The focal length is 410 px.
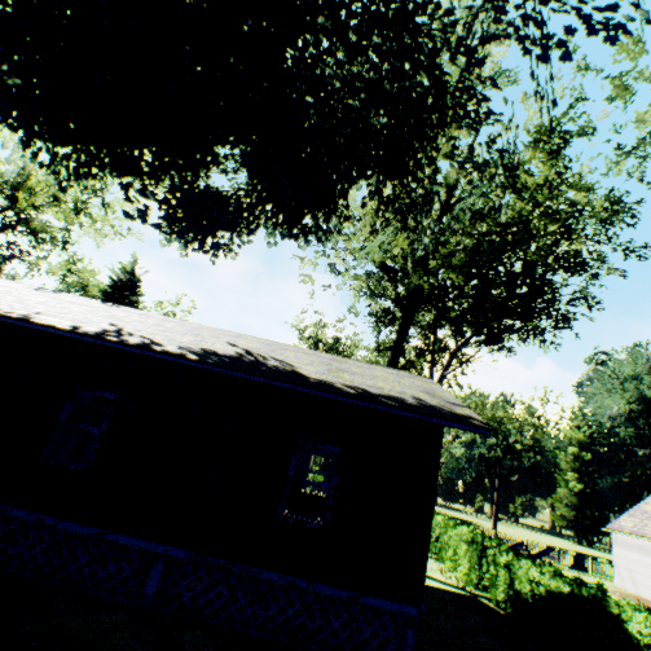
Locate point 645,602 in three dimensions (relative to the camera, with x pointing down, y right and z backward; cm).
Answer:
(1584, 1845, -2406)

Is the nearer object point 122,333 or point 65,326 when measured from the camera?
point 65,326

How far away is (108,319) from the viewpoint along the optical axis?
11.4 m

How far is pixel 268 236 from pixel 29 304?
658 centimetres

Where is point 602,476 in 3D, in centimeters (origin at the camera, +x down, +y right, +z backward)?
(2808, 5198, -7687)

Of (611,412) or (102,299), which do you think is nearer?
(102,299)

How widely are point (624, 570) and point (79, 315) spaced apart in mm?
35649

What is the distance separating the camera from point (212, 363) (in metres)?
8.36

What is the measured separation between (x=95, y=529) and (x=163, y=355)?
3561 millimetres

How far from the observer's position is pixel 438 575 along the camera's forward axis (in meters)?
18.0

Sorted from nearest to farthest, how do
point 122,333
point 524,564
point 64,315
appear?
point 122,333 < point 64,315 < point 524,564

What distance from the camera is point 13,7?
1102 cm

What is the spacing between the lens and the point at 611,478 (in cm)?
7418

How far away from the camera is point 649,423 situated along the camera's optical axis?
64321 mm

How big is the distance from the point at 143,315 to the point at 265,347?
460 centimetres

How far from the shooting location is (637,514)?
1159 inches

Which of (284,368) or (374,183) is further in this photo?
(374,183)

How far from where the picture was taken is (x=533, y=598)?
478 inches

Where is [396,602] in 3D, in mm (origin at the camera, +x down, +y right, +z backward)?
(5259, 1392, -8306)

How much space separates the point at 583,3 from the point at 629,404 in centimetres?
7768

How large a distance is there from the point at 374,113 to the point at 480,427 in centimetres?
851

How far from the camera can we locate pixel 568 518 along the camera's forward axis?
7663cm

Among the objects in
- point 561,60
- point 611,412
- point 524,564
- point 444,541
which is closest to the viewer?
point 561,60
